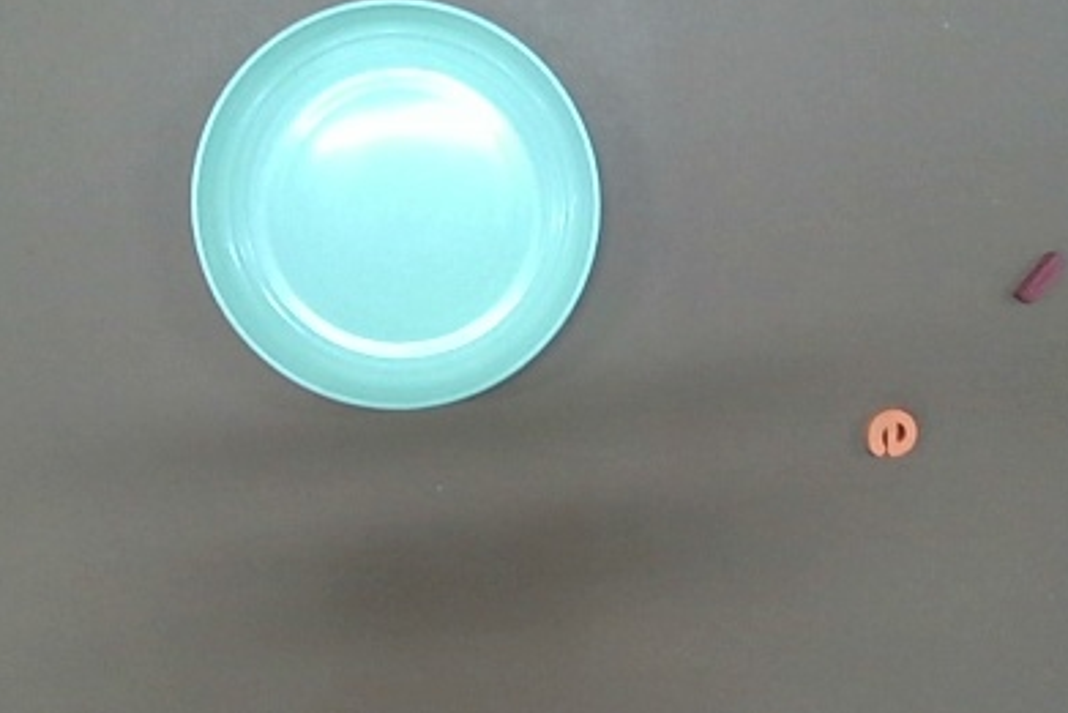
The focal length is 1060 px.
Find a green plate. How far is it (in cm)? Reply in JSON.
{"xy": [394, 189], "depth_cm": 53.2}
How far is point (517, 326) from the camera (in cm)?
53.2
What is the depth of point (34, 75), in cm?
52.6
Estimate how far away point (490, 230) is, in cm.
53.4
